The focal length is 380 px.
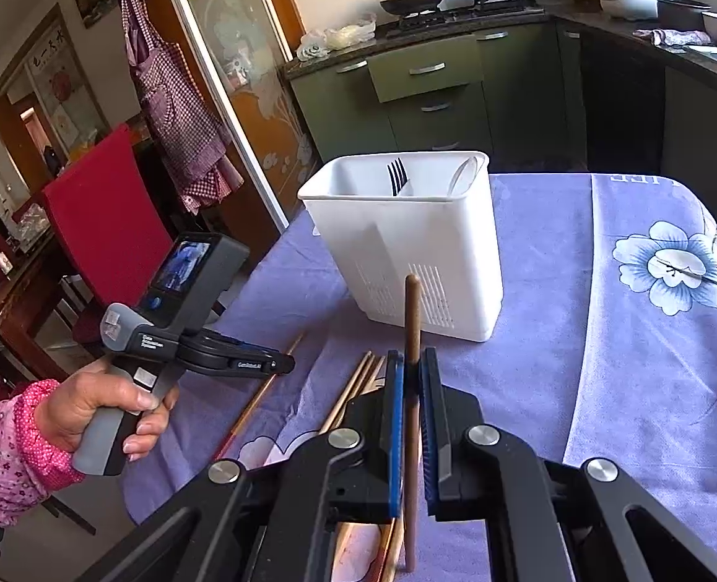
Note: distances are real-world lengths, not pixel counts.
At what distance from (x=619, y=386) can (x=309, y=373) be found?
0.919 ft

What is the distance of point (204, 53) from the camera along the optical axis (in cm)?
101.3

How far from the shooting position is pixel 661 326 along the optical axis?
0.26 metres

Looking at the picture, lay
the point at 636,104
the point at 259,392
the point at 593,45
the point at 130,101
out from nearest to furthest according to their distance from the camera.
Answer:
the point at 259,392 → the point at 636,104 → the point at 593,45 → the point at 130,101

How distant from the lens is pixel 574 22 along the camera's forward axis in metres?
1.01

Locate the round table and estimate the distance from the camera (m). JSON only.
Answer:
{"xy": [656, 359], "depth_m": 0.241}

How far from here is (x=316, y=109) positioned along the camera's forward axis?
1.71 m

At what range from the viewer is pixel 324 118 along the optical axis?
174.1 cm

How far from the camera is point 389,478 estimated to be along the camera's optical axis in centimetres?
6.8

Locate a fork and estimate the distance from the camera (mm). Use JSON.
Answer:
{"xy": [396, 174], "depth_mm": 293}

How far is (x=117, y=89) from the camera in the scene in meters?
2.23

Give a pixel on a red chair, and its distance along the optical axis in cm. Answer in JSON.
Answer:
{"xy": [99, 217], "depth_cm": 101.5}

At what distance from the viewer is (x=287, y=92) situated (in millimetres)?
1656

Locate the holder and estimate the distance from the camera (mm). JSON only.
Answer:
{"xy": [408, 248], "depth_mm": 275}

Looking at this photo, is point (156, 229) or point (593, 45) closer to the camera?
point (593, 45)

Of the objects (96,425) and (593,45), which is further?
(593,45)

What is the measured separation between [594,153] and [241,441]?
166.0 centimetres

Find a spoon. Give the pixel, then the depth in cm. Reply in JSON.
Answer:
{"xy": [464, 177], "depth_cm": 24.4}

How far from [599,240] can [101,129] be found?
3484mm

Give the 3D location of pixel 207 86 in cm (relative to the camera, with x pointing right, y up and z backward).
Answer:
(-53.7, 68.1, -109.7)

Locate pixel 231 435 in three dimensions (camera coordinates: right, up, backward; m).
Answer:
(-0.130, -0.143, -0.348)

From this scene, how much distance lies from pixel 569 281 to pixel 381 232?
0.659 feet

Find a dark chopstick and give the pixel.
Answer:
(412,316)
